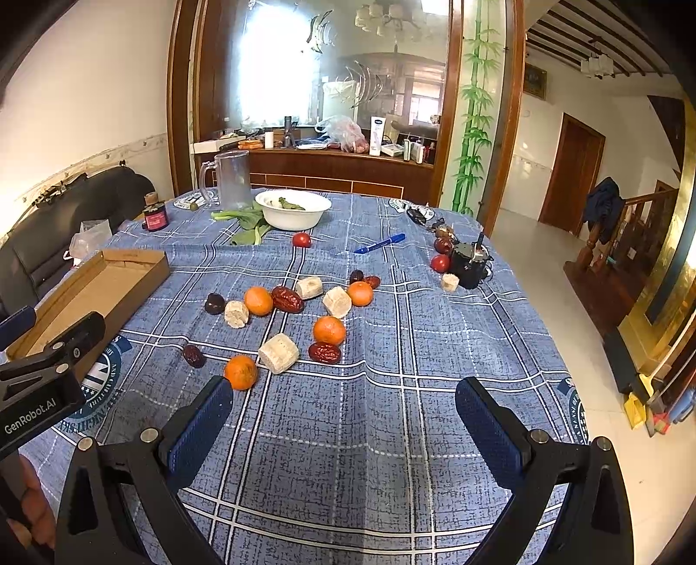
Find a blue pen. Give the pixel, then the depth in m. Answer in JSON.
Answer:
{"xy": [379, 243], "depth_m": 0.482}

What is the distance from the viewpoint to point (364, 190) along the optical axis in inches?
40.90

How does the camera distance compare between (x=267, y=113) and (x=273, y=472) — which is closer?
(x=273, y=472)

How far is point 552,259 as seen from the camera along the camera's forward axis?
8.240 ft

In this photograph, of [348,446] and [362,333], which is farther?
[362,333]

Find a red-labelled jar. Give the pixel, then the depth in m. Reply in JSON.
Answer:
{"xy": [155, 217], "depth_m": 0.491}

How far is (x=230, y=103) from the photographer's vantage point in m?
1.192

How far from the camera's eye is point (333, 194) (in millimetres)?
706

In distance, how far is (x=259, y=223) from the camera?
1.676 ft

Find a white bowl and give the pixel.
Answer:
(293,210)

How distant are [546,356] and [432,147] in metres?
0.903

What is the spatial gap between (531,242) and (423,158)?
2.832m

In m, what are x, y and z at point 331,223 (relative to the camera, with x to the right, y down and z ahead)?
(-0.035, -0.123, 0.549)

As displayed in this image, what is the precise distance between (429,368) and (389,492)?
0.139 metres

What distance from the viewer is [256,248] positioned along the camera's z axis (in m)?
0.420

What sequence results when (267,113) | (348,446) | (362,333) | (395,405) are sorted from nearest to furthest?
(348,446)
(395,405)
(362,333)
(267,113)

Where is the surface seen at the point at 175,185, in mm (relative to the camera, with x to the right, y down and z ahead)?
(-1079, -634, 1353)

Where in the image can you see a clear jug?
(232, 180)

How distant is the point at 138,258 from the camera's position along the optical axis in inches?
14.04

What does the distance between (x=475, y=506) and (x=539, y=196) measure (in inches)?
192.31

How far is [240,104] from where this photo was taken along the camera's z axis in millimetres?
1182
